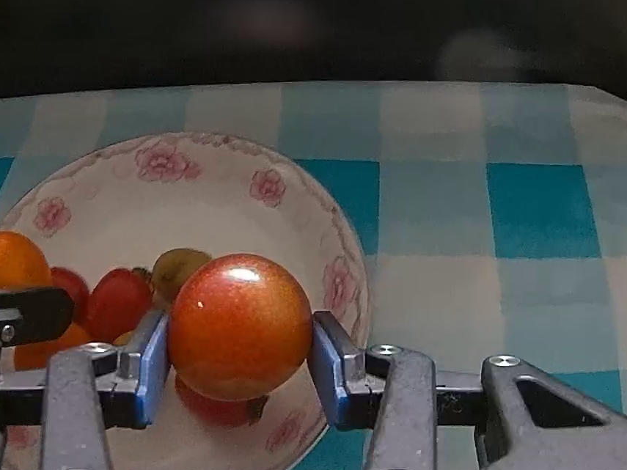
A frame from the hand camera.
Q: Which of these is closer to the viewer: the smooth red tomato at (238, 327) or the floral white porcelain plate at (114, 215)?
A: the smooth red tomato
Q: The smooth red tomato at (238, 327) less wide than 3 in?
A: yes
